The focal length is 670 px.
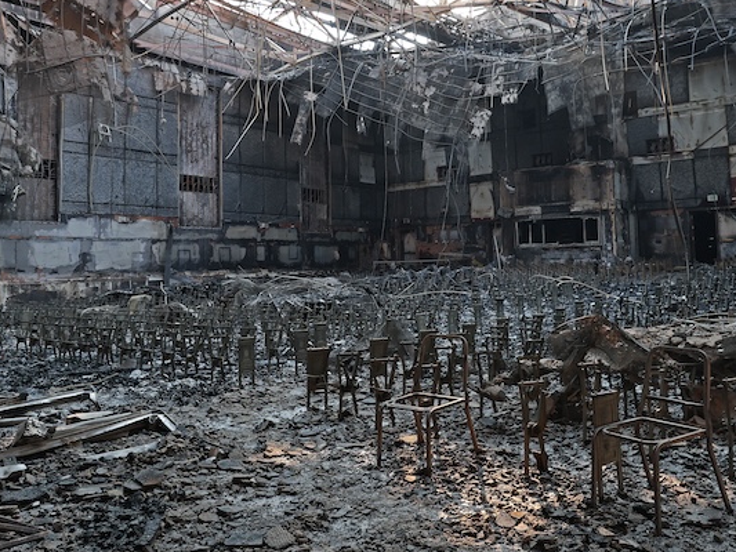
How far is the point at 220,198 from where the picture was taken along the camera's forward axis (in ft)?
86.2

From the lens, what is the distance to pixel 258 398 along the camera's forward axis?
8.35 metres

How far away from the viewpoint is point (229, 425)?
708 centimetres

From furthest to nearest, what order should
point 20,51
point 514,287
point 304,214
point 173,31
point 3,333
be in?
point 304,214
point 173,31
point 514,287
point 3,333
point 20,51

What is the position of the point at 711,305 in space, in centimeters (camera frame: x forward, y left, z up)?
(1221, -622, -50)

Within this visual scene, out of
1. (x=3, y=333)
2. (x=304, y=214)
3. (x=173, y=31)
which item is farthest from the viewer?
(x=304, y=214)

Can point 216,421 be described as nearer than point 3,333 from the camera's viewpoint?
Yes

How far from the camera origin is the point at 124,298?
1977 centimetres

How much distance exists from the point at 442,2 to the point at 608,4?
16.2ft

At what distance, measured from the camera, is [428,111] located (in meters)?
24.6

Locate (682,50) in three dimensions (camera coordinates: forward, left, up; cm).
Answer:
(2395, -1166, 839)

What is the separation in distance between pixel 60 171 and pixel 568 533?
69.9ft

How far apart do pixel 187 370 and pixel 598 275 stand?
15377mm

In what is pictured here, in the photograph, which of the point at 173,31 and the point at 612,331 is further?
the point at 173,31

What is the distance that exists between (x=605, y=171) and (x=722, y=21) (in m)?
6.93

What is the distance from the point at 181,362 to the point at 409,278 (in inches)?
544

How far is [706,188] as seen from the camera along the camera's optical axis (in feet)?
78.3

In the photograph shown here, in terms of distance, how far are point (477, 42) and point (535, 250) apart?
1022 centimetres

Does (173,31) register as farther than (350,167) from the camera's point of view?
No

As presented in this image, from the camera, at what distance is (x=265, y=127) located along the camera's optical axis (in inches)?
1043

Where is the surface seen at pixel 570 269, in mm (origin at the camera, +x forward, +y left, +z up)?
(24638, -7454, 302)

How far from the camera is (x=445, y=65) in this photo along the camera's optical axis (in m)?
23.5

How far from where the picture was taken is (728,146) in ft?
76.6
